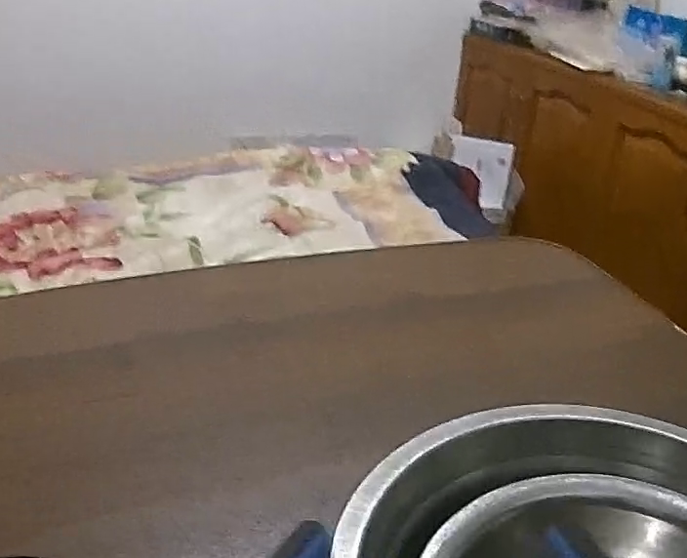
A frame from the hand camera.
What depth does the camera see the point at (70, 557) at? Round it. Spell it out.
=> ten inches
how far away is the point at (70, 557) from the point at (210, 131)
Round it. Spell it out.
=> eighty-three inches
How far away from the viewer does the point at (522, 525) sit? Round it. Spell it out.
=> eight inches
